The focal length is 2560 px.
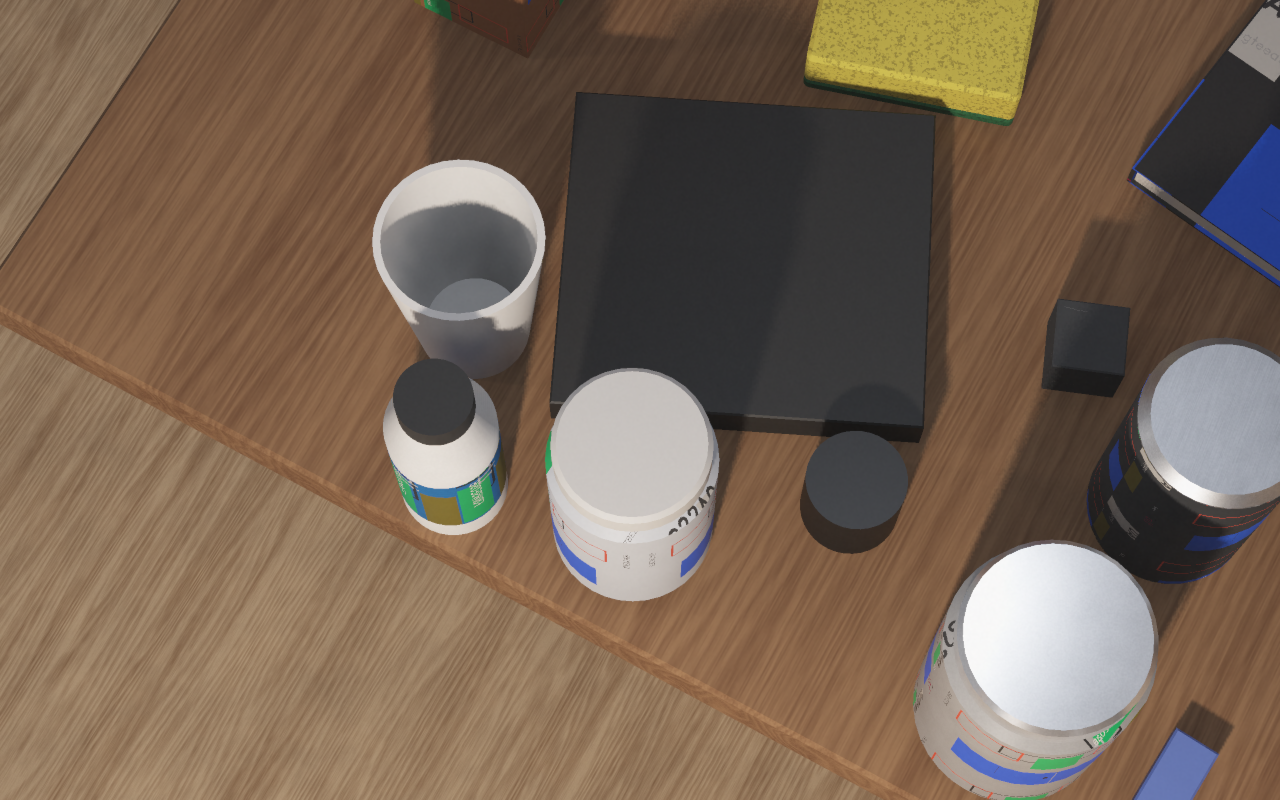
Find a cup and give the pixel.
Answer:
(463, 262)

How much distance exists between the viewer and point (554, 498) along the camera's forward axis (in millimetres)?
955

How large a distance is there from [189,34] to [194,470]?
0.666 meters

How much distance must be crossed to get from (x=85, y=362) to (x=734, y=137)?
291mm

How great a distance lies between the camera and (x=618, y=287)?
106.0 centimetres

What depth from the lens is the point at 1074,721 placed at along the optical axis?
89.3 cm

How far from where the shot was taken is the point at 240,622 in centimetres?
171.0

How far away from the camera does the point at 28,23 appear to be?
6.061ft

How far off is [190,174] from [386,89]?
3.63 inches

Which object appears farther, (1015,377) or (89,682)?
(89,682)

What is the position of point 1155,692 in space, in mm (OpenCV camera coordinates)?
(207, 118, 1029)

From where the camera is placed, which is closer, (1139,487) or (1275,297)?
(1139,487)

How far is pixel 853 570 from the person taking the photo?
41.13 inches

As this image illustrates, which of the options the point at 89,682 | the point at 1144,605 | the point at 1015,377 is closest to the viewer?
the point at 1144,605

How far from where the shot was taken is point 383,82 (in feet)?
3.650

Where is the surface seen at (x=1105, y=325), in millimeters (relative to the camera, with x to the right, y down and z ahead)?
(190, -30, 1046)

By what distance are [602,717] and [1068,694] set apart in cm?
82.0

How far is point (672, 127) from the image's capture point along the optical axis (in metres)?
1.082
